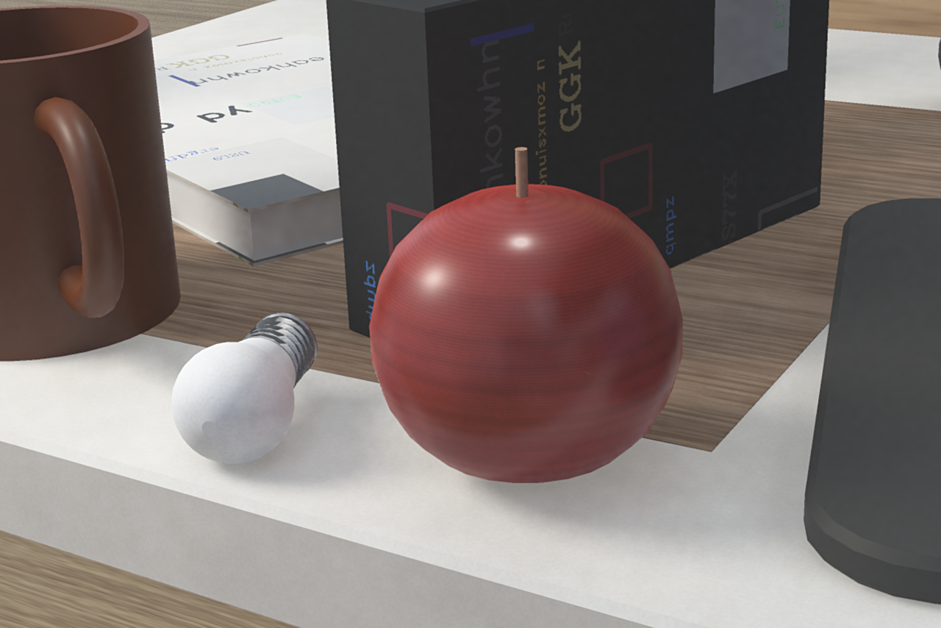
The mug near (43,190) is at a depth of 40.8 centimeters.
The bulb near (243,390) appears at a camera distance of 34.9 centimeters.
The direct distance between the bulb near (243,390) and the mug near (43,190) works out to 9.6 centimeters.
